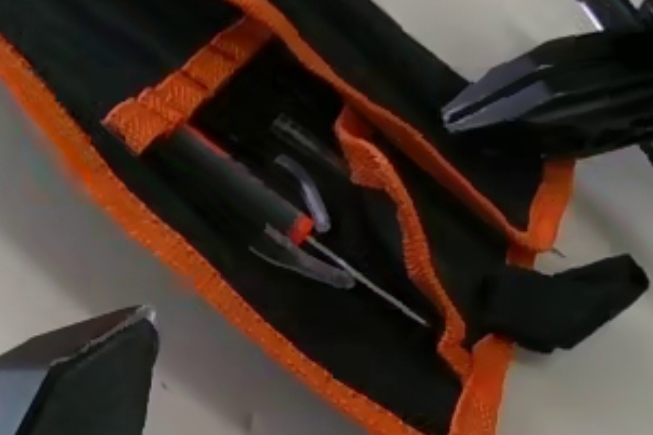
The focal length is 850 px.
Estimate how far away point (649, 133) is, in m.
0.250
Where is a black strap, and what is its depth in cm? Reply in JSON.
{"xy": [548, 314], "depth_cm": 21.2}
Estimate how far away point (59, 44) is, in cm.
18.8
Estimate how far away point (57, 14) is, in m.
0.195
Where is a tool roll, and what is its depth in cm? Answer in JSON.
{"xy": [217, 83], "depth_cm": 20.7}
